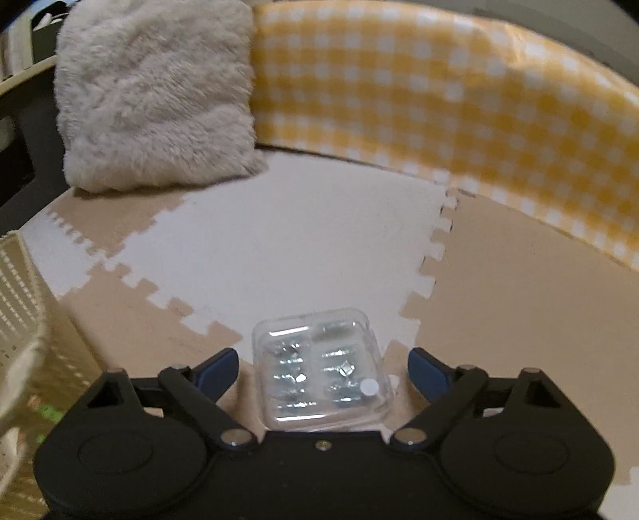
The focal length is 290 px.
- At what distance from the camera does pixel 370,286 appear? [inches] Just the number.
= 8.7
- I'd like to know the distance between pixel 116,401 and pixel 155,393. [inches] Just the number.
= 0.6
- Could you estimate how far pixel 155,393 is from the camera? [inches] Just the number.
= 3.0
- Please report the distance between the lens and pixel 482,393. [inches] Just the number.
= 3.0
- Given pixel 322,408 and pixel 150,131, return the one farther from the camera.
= pixel 150,131
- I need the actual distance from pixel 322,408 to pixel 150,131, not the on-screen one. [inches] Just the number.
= 13.4
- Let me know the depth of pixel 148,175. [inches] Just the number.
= 12.1
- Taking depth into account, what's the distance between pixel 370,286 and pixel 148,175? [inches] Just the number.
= 11.8
